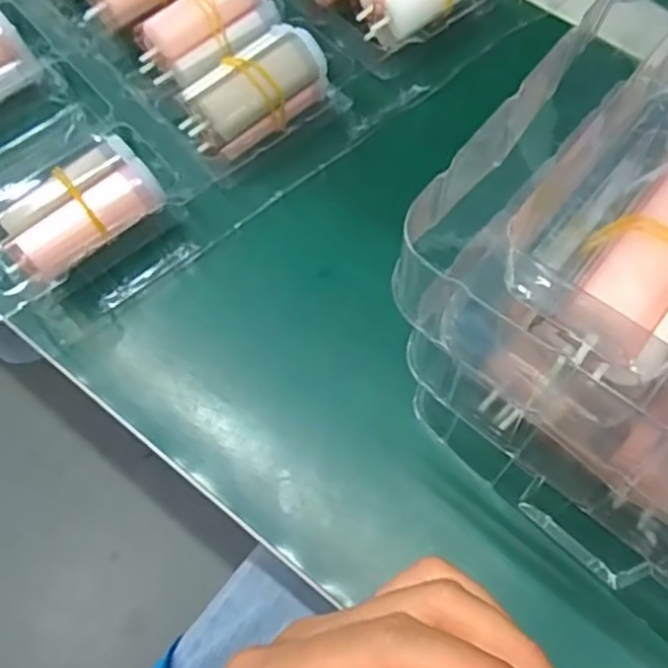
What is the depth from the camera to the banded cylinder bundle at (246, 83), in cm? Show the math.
Opposite edges: (188, 134), (321, 50)
Physical span across the line of sight ≈ 7.0 cm
Apparent span = √((321 − 188)² + (134 − 50)²) = 157 px
Focal length ≈ 670 px
Depth = focal length × physical span / apparent span = 670 × 7.0 / 157 = 29.9 cm
